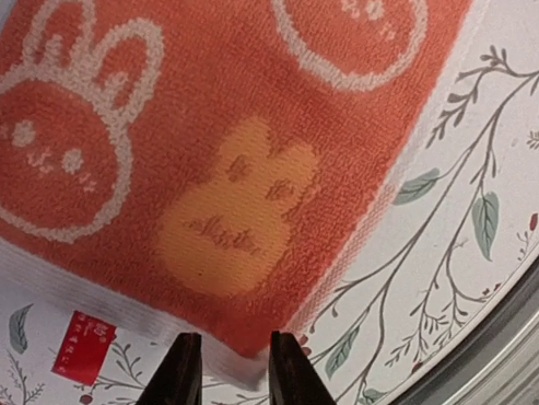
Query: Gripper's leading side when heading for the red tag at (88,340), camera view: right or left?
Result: left
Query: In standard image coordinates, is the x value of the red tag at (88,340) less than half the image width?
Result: yes
